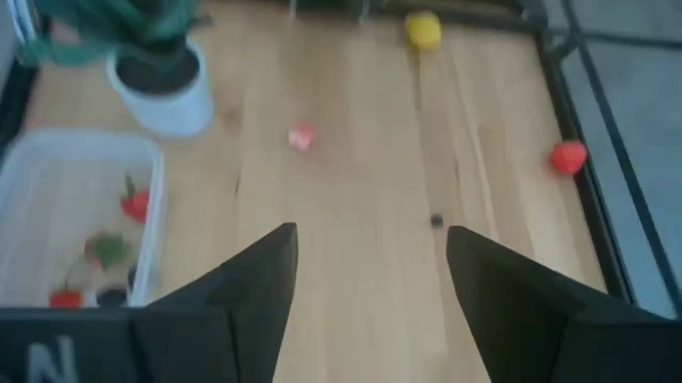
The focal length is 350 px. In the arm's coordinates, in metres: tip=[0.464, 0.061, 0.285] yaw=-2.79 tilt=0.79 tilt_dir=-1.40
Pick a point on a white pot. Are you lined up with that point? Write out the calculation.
White pot: pixel (159, 86)
Spot straight below the gripper: (303, 313)
Gap right in the picture ≈ -0.159 m
Gap up in the picture ≈ 0.204 m
Picture right, in the arm's axes = (cos(yaw), sin(yaw)) = (cos(-2.79), sin(-2.79)) = (-0.939, -0.344)
Picture up, in the arm's axes = (-sin(yaw), cos(yaw)) = (0.344, -0.939)
Move = gap right * picture right + gap up * picture up = -0.159 * (-0.939, -0.344) + 0.204 * (0.344, -0.939) = (0.219, -0.137) m
Target = tip + move = (0.464, 0.061) + (0.219, -0.137) = (0.683, -0.076) m
Distance to move = sqrt(0.219^2 + (-0.137)^2) = 0.258 m
Lined up (within 0.02 m)? 0.258 >= 0.02, so no
